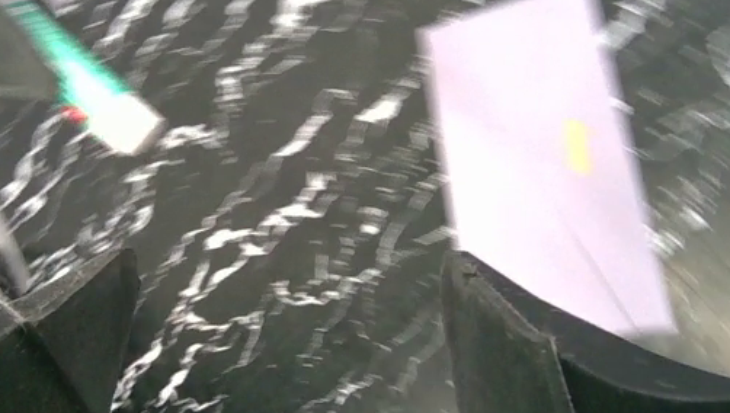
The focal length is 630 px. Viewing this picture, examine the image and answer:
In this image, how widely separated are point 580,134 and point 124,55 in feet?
1.391

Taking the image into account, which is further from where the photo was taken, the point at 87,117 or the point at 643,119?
the point at 643,119

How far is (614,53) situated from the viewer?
1.276 ft

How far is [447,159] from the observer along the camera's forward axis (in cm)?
42.1

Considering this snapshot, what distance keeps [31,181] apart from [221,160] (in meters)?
0.244

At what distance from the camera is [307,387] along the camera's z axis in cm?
43.3

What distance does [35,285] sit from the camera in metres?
0.577

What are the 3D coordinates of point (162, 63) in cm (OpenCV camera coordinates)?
(-18.6, -13.1, 56.1)

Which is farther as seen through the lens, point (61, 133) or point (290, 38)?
point (61, 133)

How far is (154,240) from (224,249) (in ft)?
0.250

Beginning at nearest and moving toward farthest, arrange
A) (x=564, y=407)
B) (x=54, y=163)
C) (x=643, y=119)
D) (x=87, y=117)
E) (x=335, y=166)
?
(x=564, y=407), (x=87, y=117), (x=643, y=119), (x=335, y=166), (x=54, y=163)

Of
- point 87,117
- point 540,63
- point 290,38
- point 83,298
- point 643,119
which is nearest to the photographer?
point 83,298

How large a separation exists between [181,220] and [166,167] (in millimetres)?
52

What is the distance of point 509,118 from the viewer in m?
0.407

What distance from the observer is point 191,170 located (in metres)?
0.518

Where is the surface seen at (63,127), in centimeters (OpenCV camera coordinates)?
(-30.1, -7.9, 60.4)

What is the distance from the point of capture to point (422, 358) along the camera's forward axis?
40.3cm

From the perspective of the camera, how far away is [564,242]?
37.8 cm

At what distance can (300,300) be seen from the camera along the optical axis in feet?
1.471

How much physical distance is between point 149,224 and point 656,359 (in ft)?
1.623

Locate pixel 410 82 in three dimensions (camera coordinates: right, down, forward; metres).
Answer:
(0.031, -0.087, 0.445)

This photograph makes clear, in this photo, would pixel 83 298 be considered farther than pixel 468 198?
No

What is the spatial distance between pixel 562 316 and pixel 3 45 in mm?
188
